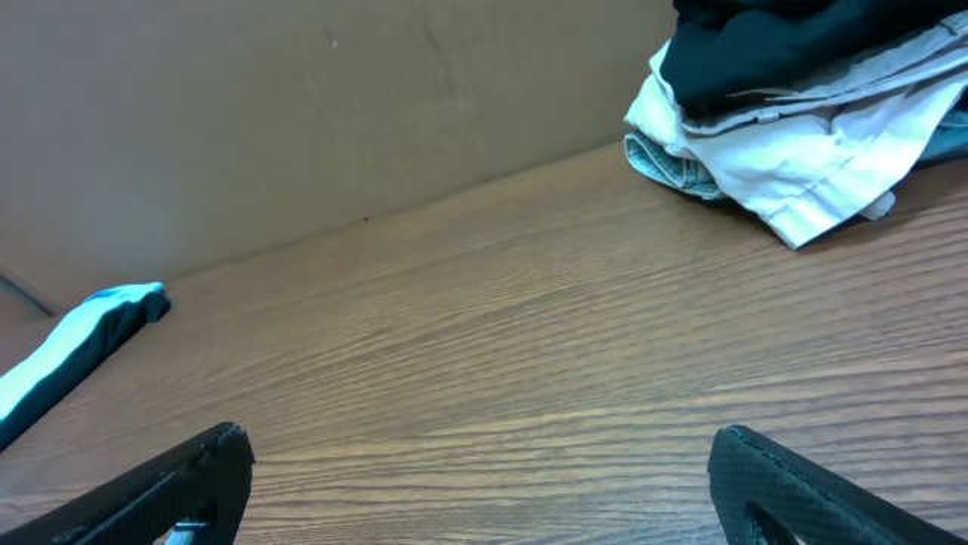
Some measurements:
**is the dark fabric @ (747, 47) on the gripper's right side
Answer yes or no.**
yes

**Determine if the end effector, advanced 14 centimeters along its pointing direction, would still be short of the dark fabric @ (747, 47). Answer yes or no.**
yes

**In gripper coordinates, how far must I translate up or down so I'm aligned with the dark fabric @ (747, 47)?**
up 7.1 centimeters

